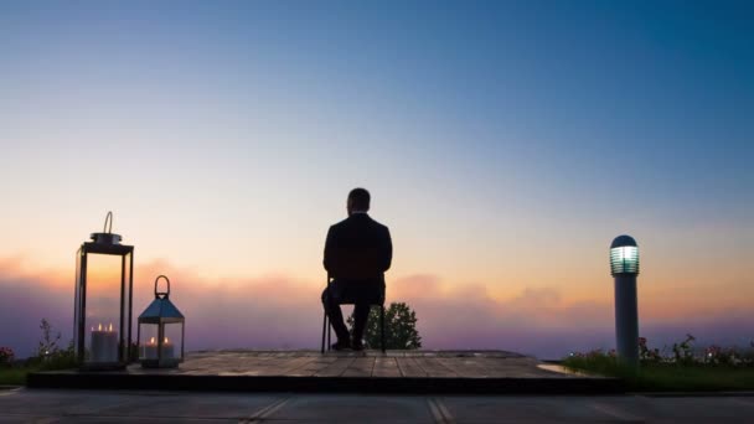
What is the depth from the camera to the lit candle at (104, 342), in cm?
569.9
